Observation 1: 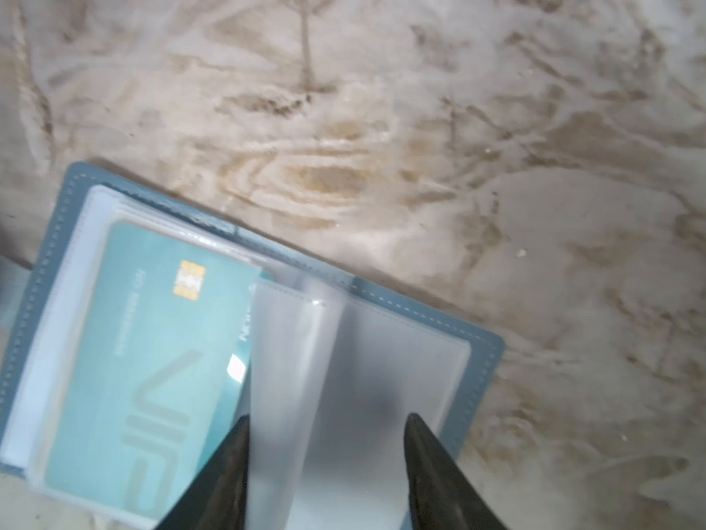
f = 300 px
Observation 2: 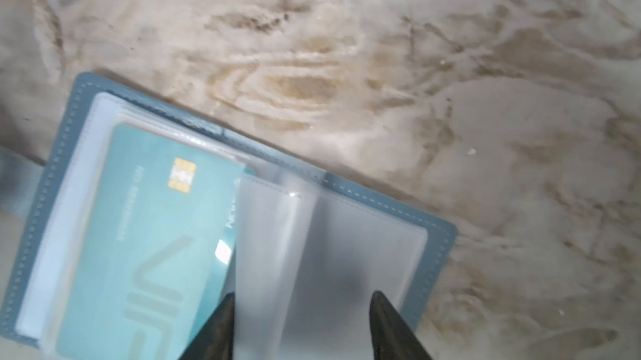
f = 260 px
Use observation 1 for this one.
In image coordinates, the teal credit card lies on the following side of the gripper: left.
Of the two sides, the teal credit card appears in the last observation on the left.
